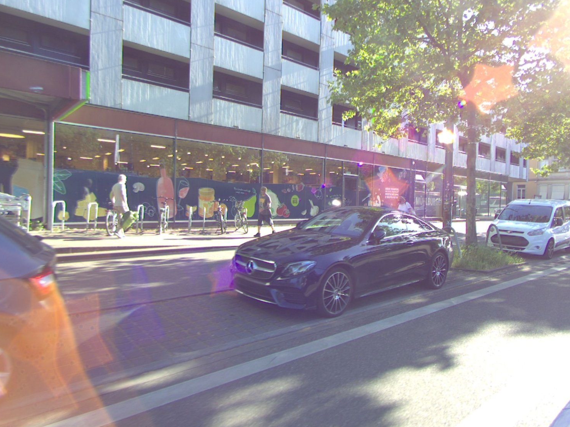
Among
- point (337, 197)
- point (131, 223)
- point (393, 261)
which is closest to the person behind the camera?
point (393, 261)

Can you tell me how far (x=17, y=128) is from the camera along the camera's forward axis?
513 inches

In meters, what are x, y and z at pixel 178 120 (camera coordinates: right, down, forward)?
(-3.93, -3.28, 13.92)

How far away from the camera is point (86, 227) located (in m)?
12.0

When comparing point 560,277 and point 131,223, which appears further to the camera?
point 131,223

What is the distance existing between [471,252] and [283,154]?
35.2 ft

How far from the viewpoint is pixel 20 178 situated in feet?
35.7

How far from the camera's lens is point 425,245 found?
664 cm

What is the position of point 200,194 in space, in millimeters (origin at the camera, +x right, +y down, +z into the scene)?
(-3246, -716, 14633)

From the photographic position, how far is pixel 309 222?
6943 mm

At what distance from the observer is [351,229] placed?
20.2ft

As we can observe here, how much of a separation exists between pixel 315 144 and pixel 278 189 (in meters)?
3.18

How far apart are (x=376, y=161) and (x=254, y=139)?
850cm

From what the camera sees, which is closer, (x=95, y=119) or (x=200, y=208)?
(x=95, y=119)

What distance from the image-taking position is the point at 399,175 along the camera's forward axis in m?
23.3

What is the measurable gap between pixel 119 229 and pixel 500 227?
11586 mm

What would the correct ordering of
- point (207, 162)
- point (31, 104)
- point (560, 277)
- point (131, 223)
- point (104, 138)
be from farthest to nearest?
point (207, 162) → point (104, 138) → point (131, 223) → point (31, 104) → point (560, 277)

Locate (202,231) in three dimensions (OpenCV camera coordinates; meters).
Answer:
(-2.94, 0.60, 13.55)

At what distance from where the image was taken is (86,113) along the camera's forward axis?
11.9 m

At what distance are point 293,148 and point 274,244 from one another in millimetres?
12665

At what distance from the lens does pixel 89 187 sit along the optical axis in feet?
39.6

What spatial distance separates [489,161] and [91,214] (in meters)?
36.2

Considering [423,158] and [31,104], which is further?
[423,158]
